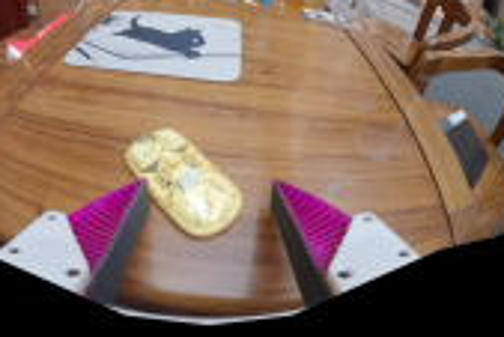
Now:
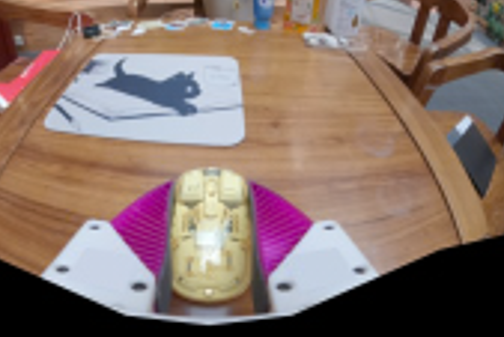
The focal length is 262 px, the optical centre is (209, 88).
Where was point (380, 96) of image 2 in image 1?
[368, 65]
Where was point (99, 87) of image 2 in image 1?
[116, 35]
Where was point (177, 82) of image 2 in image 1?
[185, 34]
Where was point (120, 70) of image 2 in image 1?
[135, 23]
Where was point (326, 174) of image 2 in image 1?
[309, 113]
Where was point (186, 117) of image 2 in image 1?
[190, 60]
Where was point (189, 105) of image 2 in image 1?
[194, 52]
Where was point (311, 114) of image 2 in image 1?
[301, 69]
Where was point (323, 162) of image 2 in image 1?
[307, 104]
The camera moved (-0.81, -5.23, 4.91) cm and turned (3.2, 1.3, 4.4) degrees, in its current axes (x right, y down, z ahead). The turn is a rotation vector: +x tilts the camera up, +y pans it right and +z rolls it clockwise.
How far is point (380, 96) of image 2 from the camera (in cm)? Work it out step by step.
Same point in image 1: (368, 65)
Lens distortion: too large to triangulate
Estimated depth: about 35.7 cm
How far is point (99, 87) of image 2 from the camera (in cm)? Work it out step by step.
Same point in image 1: (116, 35)
Lens distortion: too large to triangulate
Estimated depth: about 36.6 cm
